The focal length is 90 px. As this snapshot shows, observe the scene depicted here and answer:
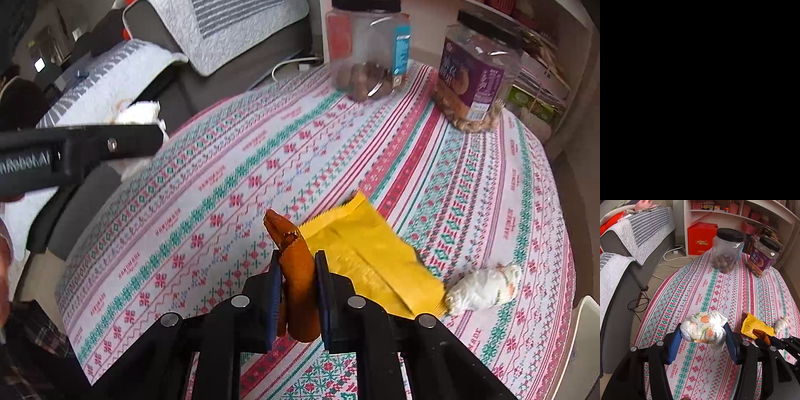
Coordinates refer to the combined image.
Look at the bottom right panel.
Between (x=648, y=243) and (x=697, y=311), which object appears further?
(x=648, y=243)

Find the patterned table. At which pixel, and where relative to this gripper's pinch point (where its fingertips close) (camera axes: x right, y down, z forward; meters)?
(736, 292), offset (0.117, -0.063, 0.173)

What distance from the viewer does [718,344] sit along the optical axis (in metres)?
0.097

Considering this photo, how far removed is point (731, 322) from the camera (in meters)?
0.244

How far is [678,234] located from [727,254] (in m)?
0.950

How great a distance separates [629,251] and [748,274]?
57.3 cm

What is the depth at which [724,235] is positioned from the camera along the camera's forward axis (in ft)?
0.761

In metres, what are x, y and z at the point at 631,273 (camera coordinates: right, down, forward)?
(-0.397, -0.156, 0.423)

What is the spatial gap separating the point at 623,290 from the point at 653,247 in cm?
37.4

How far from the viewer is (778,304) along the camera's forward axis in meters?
0.279

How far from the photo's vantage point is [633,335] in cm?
44.2

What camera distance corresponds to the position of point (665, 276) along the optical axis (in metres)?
0.707

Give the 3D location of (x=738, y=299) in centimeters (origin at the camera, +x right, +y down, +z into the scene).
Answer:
(12.3, -0.2, 28.9)

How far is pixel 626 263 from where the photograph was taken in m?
0.303

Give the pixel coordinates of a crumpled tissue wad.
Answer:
(703,328)

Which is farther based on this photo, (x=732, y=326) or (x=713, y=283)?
(x=713, y=283)

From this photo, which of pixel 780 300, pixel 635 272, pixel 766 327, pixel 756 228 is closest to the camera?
pixel 766 327

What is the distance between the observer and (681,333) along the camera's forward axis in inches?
3.98

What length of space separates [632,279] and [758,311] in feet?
2.111
